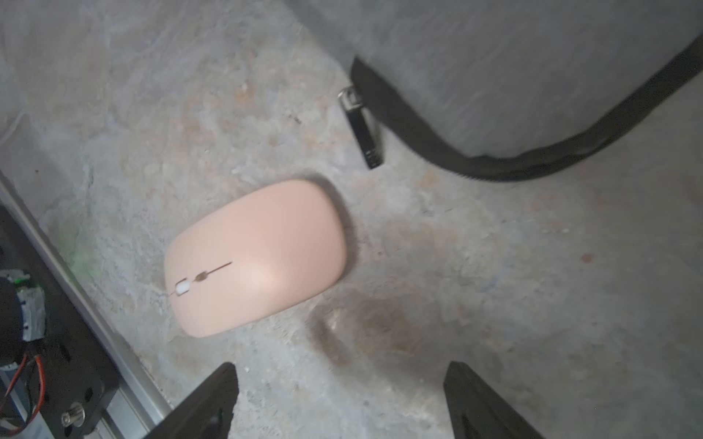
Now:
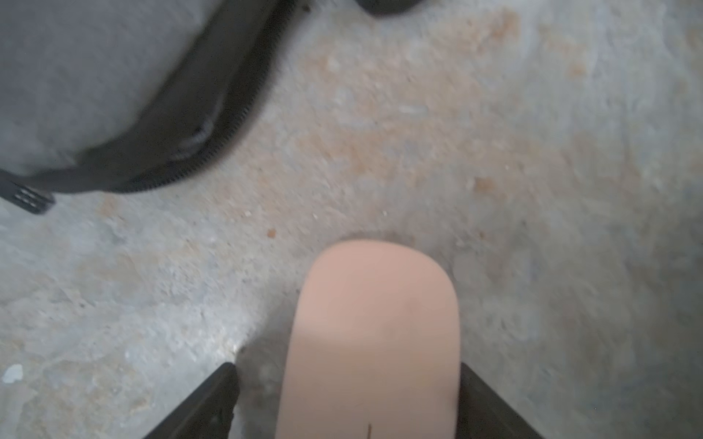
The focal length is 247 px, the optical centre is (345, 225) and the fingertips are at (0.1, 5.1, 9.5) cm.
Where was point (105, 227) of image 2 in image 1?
[418, 197]
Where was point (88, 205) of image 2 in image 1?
[410, 174]
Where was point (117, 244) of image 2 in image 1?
[425, 214]
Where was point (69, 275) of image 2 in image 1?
[377, 226]
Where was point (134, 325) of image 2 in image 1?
[417, 286]
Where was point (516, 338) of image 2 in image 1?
out of view
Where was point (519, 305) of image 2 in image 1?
out of view
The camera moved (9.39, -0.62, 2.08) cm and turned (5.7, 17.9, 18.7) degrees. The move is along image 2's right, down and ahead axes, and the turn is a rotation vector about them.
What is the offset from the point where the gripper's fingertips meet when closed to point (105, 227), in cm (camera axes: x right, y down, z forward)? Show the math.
Match in image 1: (418, 197)
Lens distortion: small
With the camera's turn undone = (418, 197) rotated by (-5.7, -17.9, -18.7) degrees = (332, 213)
Parallax in x = 332 - 105 = 227 px
Pixels from centre = 332 - 345 = -13 px
Depth = (focal length * move right - pixels from centre * move ahead) / parallax = (247 * 9.39 - (-13) * 2.08) / 227 = (2319.33 - (-27.04)) / 227 = 2346.37 / 227 = 10.3 cm
Right of the camera = (x - centre x) * depth / focal length = (105 - 345) * 10.3 / 247 = -10.0 cm
Down from the camera = (y - centre y) * depth / focal length = (227 - 225) * 10.3 / 247 = 0.1 cm
Offset = (right, down, depth) - fingertips = (-10.0, 0.1, 10.3) - (0.1, 5.1, 9.5) = (-10.1, -5.0, 0.8) cm
Between the fingers? no
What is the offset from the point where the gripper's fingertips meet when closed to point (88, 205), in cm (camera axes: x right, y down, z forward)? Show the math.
Match in image 1: (410, 174)
Lens distortion: small
With the camera's turn undone = (410, 174) rotated by (-5.7, -17.9, -18.7) degrees = (317, 195)
Parallax in x = 317 - 88 = 229 px
Pixels from centre = 317 - 345 = -28 px
Depth = (focal length * move right - pixels from centre * move ahead) / parallax = (247 * 9.39 - (-28) * 2.08) / 229 = (2319.33 - (-58.24)) / 229 = 2377.57 / 229 = 10.4 cm
Right of the camera = (x - centre x) * depth / focal length = (88 - 345) * 10.4 / 247 = -10.8 cm
Down from the camera = (y - centre y) * depth / focal length = (205 - 225) * 10.4 / 247 = -0.8 cm
Offset = (right, down, depth) - fingertips = (-10.8, -0.8, 10.4) - (0.1, 5.1, 9.5) = (-10.9, -5.9, 0.9) cm
Between the fingers? no
